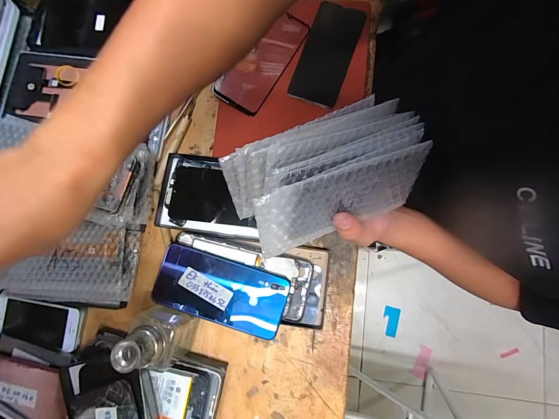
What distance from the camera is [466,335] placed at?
964mm

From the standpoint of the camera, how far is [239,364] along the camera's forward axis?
1.251ft

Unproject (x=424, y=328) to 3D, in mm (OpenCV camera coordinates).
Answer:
(483, 397, 992)

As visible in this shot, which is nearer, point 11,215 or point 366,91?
point 11,215

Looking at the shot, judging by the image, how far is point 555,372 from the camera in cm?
91.5

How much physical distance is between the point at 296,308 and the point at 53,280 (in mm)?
312

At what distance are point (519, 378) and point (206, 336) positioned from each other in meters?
1.074

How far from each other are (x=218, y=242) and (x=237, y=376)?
0.172m

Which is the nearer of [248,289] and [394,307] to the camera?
[248,289]

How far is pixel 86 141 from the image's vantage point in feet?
0.717

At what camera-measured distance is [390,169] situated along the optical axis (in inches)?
10.86

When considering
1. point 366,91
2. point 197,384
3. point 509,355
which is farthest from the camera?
point 509,355

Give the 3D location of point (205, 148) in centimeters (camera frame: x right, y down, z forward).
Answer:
(-10.5, -8.7, 42.6)

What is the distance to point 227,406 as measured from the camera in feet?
1.211

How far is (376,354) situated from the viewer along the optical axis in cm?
100.6

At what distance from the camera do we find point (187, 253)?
0.363 metres

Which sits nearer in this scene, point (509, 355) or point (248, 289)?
point (248, 289)

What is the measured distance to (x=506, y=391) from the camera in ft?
3.068

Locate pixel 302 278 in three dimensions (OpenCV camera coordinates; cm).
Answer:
(3.0, 8.8, 38.1)

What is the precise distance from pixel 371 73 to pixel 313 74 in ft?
0.406

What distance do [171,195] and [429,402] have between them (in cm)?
104.1

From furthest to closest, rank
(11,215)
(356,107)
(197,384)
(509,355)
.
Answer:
(509,355)
(197,384)
(356,107)
(11,215)

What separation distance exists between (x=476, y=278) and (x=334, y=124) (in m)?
0.282
